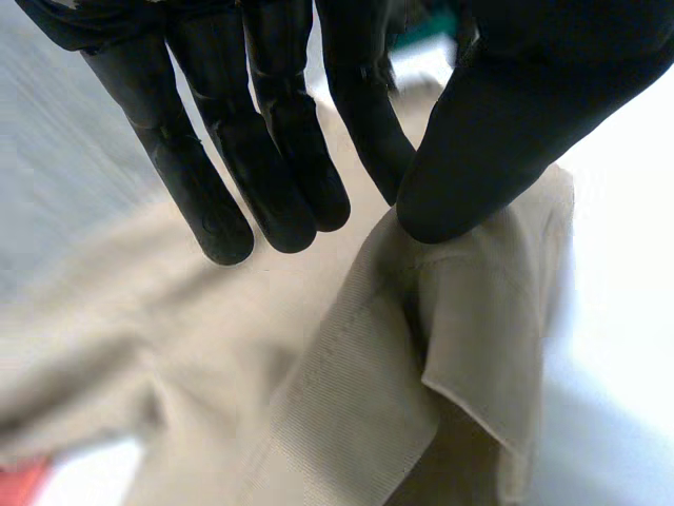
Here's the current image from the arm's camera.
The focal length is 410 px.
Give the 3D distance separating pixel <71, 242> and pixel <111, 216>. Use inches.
2.9
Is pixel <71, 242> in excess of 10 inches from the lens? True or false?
true
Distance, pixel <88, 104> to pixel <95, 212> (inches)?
6.7
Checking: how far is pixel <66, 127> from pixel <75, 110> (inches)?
1.2
